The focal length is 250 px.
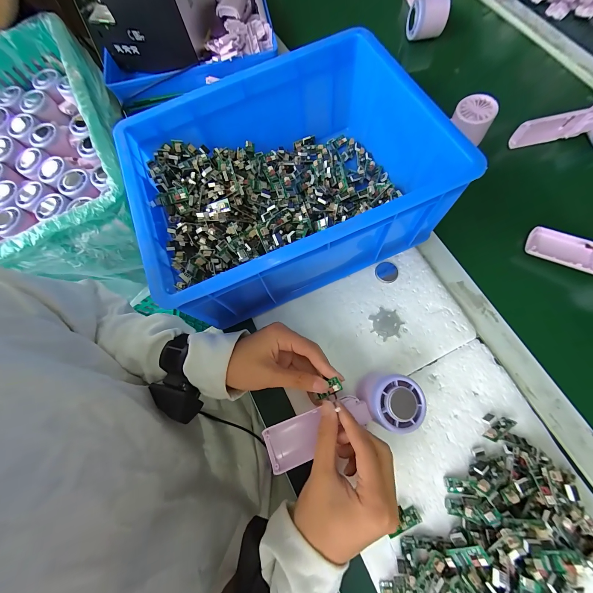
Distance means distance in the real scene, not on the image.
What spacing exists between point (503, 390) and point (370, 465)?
202 millimetres

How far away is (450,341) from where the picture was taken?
1.045ft

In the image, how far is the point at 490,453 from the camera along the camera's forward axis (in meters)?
0.279

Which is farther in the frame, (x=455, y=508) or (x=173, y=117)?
(x=173, y=117)

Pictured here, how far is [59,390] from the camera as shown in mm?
199

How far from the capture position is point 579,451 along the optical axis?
285 millimetres

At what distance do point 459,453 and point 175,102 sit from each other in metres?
0.526

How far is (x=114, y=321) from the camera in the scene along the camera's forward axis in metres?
0.315

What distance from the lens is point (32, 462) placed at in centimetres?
15.8

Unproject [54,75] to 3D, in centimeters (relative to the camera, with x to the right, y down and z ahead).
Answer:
(-47.3, -43.2, 49.2)

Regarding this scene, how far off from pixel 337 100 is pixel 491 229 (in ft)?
1.472

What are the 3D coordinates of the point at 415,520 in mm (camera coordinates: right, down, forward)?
(127, 238, 267)

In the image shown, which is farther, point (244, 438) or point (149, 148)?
point (244, 438)

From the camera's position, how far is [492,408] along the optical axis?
0.295m

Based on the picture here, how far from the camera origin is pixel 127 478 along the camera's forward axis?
0.209 meters

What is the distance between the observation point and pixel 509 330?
331 millimetres

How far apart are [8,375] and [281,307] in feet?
0.831

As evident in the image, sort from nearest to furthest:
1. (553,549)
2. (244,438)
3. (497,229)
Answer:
1. (553,549)
2. (244,438)
3. (497,229)

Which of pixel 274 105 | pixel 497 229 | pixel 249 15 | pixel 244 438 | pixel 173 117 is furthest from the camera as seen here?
pixel 497 229

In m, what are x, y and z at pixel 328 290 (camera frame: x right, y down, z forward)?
(0.045, -0.008, 0.348)

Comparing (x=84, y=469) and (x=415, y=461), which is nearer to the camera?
(x=84, y=469)

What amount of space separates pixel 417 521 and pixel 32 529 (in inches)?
12.66

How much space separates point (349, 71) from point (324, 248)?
0.912 ft
